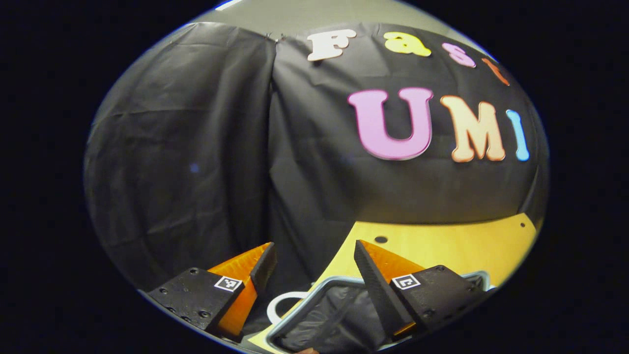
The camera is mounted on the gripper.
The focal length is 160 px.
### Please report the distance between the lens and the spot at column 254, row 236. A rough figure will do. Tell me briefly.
The spot at column 254, row 236 sits about 58 cm away.

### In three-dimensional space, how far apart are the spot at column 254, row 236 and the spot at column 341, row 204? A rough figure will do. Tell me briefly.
41 cm

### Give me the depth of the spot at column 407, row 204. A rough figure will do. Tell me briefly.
Maybe 55 cm.

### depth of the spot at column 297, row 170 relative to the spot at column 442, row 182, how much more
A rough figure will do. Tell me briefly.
Something like 25 cm.

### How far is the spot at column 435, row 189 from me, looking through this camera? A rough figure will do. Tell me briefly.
Somewhere near 47 cm.

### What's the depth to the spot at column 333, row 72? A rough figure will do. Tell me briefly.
51 cm or so.

